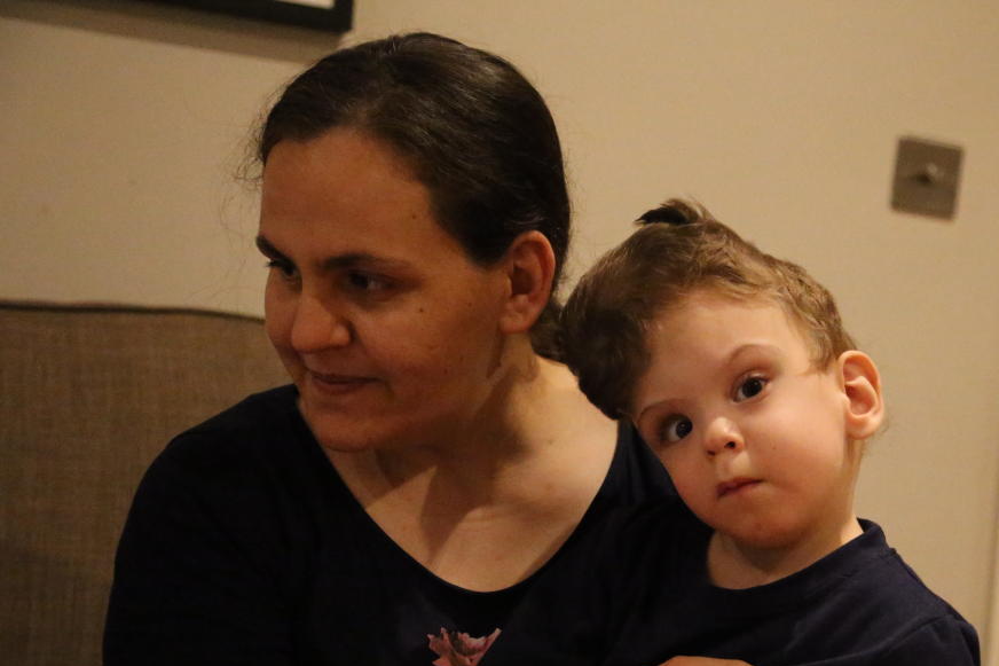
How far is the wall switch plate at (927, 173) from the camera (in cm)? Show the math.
Endpoints: (931, 139), (920, 216)
True size ≈ 13.3 cm
Size in pixels = √((931 - 920)² + (216 - 139)²) = 78 px
Focal length ≈ 1200 px
Distance = focal length · true size / size in pixels = 1200 · 13.3 / 78 = 204.6 cm
